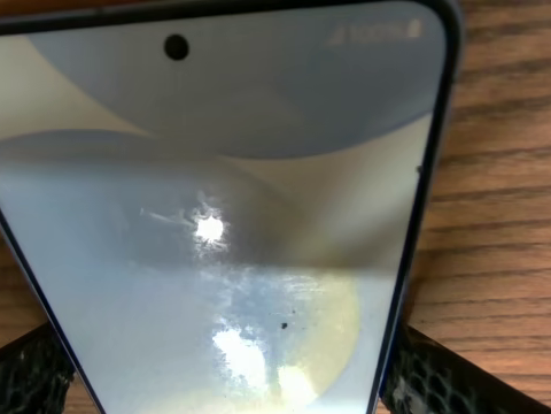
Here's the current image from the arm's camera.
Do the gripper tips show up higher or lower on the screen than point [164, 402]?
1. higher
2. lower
1

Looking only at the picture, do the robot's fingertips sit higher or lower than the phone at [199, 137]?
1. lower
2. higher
1

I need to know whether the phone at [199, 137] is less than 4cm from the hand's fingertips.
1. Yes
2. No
2

